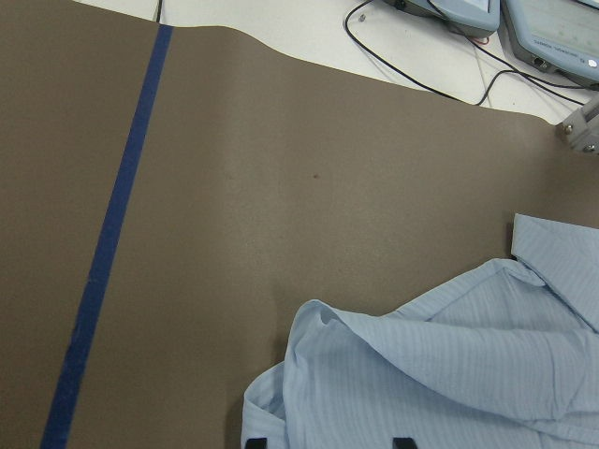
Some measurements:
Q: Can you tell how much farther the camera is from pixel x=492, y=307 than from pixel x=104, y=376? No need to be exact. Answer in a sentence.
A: Along the optical axis, pixel x=492, y=307 is offset behind pixel x=104, y=376 by 9cm.
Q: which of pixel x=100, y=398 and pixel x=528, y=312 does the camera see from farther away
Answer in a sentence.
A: Comparing pixel x=528, y=312 and pixel x=100, y=398, the more distant object is pixel x=528, y=312.
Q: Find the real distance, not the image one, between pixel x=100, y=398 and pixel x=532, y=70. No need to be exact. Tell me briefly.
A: Straight-line distance, pixel x=100, y=398 to pixel x=532, y=70: 72cm.
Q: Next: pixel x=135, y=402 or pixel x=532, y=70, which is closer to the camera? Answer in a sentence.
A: Between pixel x=135, y=402 and pixel x=532, y=70, the one closer to the camera is pixel x=135, y=402.
